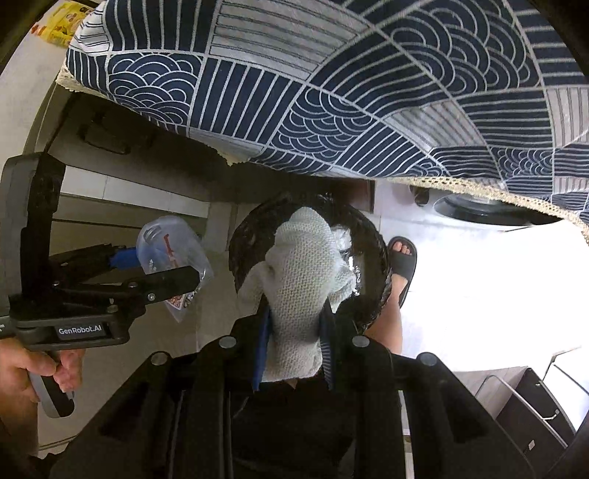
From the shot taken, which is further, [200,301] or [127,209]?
[200,301]

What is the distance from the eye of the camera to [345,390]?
6.1cm

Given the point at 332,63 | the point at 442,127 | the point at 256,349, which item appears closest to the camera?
the point at 256,349

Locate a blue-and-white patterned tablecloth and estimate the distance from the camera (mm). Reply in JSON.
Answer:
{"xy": [331, 92], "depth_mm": 142}

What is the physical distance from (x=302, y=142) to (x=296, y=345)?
0.563 feet

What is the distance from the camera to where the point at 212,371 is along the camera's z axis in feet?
0.20

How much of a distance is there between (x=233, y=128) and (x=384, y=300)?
284mm

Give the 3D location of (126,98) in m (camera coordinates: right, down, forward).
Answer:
(-0.129, -0.114, 0.112)

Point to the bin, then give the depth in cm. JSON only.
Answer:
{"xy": [372, 236], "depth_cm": 31.8}

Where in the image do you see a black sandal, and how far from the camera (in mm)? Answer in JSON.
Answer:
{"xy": [403, 258], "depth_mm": 737}

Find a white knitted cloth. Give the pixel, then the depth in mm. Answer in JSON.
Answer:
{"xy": [302, 265], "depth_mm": 116}

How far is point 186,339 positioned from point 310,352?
1.10 metres

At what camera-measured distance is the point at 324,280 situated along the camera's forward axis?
115 millimetres

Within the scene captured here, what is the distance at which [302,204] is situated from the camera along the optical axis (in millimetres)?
376

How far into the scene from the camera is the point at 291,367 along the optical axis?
108mm

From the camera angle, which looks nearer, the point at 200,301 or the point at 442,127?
the point at 442,127

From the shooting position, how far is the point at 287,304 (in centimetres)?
11.0

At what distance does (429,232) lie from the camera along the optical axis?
0.72m

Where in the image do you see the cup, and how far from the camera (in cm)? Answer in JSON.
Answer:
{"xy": [166, 240], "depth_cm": 16.3}

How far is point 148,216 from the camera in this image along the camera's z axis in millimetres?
717

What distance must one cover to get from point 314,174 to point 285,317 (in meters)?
0.19

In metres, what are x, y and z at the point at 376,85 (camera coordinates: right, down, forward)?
(0.059, -0.112, 0.122)

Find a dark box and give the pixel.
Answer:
[534, 405]
